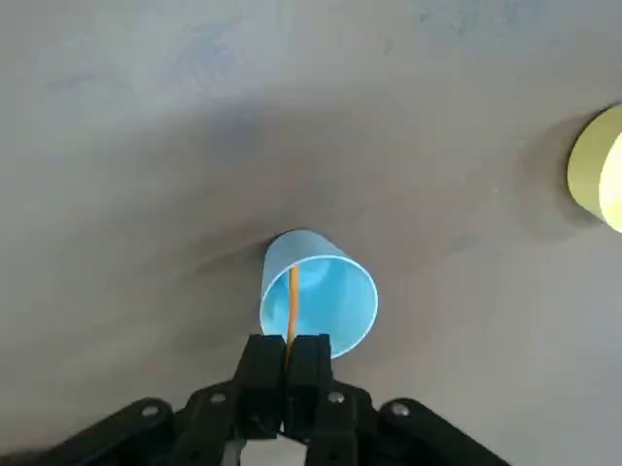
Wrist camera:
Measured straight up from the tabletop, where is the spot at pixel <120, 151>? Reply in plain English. It's 0 cm up.
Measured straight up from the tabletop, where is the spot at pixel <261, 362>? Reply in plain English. Its height is 18 cm.
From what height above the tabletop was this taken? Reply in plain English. The camera is at 28 cm.
